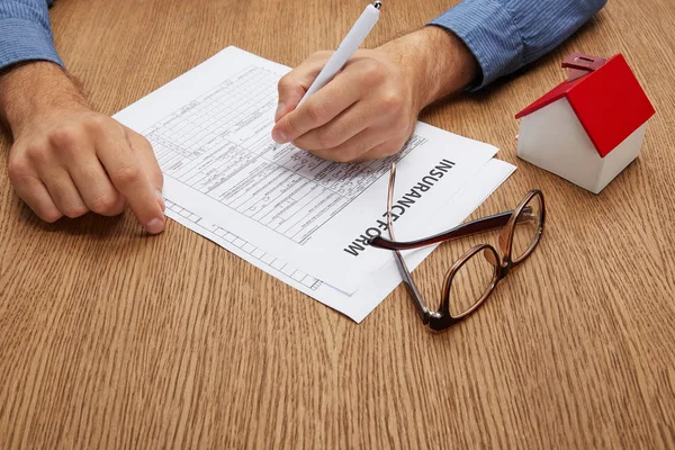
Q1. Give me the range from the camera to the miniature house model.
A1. 31.4 in, roughly.

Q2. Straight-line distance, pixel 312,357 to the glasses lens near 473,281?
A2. It's about 5.6 in.

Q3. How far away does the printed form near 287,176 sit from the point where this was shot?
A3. That's 34.6 in.

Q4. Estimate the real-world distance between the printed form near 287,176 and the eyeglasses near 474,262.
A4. Straight line: 7.5 in.

